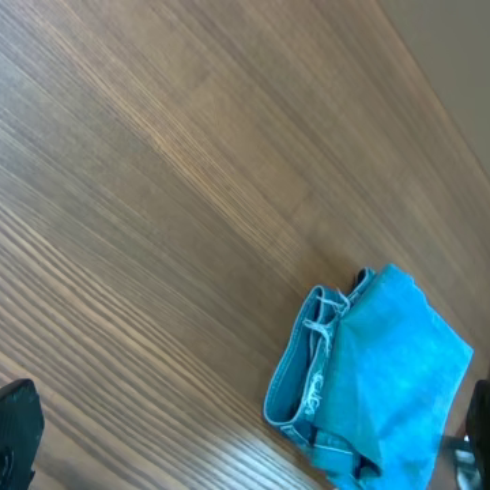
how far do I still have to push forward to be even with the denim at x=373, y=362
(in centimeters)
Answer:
Looking down the gripper's axis, the fingertips are behind the denim at x=373, y=362 by 30.5 cm.
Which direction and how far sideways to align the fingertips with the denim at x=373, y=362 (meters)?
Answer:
The off-center distance of the denim at x=373, y=362 from the gripper centerline is 0.126 m right.
